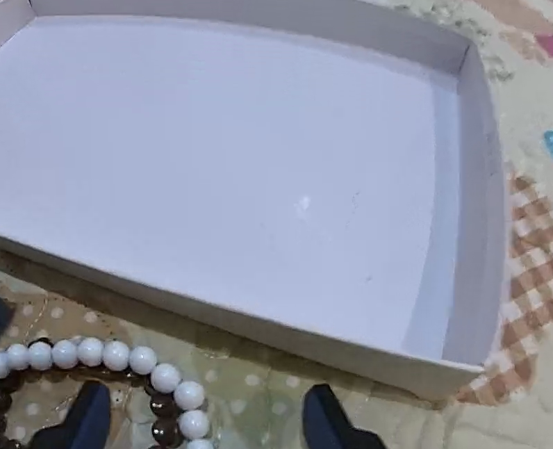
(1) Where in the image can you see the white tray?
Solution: (476, 196)
